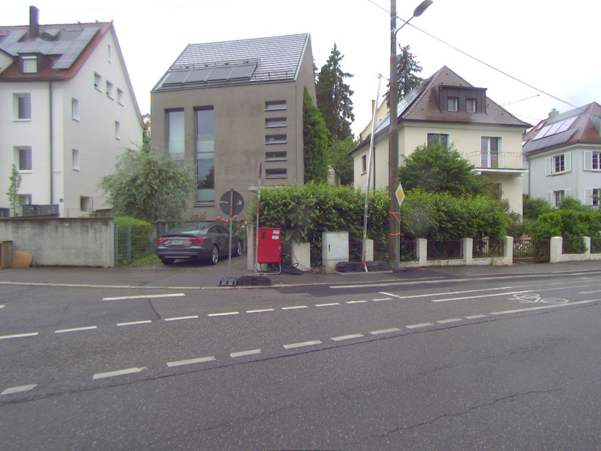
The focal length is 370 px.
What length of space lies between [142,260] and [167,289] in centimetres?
565

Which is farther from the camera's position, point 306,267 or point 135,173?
point 135,173

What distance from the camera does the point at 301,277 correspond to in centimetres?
1125

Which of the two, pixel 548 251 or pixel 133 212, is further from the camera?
pixel 548 251

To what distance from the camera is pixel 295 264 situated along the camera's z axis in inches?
441

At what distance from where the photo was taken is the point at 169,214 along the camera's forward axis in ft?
50.1

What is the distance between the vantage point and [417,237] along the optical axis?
13403mm

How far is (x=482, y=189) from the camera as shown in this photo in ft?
61.1

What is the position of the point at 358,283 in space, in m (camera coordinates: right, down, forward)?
(1.48, 1.41, 9.31)

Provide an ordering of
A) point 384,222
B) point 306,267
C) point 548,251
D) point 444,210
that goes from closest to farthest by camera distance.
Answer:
point 306,267 → point 384,222 → point 444,210 → point 548,251

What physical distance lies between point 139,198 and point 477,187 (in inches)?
629

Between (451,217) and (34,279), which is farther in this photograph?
(451,217)

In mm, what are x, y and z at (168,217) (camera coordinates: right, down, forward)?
(-5484, -320, 15440)

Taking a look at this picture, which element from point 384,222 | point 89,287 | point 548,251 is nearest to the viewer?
point 89,287

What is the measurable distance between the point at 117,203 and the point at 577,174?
34.9 meters

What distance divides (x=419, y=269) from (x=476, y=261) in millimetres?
4311

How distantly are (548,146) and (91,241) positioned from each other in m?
36.6

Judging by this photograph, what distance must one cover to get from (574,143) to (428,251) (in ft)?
85.0

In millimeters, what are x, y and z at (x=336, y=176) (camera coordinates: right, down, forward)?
(4288, -5550, 44039)

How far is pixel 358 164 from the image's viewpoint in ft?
104

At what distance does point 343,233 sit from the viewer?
38.1 ft

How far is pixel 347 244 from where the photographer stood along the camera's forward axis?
12323 millimetres

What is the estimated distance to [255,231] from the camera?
9.09 meters
